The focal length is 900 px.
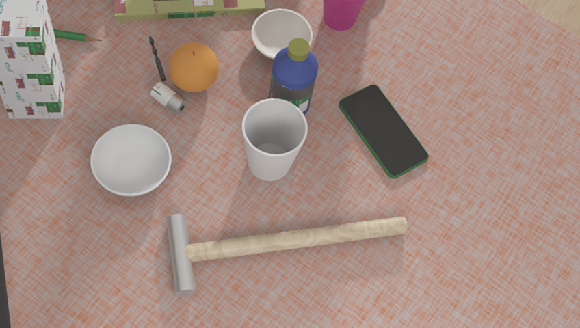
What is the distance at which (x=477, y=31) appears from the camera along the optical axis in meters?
1.456

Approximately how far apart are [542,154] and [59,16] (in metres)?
0.772

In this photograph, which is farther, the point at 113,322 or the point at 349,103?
the point at 349,103

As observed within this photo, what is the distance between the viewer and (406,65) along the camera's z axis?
141.4 centimetres

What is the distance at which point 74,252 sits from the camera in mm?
1229

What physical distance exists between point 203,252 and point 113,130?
22.3 centimetres

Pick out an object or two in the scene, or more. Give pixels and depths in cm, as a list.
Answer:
- bottle [294, 74]: 124.9 cm
- bowl [279, 31]: 141.5 cm
- hammer [263, 243]: 123.4 cm
- phone [383, 131]: 134.8 cm

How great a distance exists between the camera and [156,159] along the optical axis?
1.293 meters

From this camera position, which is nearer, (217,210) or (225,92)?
(217,210)

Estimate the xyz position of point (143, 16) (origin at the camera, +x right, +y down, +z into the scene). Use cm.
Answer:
(-22.8, -22.9, 139.7)

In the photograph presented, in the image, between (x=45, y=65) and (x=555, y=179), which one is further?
(x=555, y=179)

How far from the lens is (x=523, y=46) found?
57.13 inches

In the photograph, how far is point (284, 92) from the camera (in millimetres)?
1283

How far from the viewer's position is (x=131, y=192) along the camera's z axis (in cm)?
126.3

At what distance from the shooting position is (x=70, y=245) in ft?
4.044

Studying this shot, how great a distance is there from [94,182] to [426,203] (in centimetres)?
48.0

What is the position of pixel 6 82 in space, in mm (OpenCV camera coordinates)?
(-385, -111, 1219)

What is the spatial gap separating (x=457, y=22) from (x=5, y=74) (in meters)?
0.712
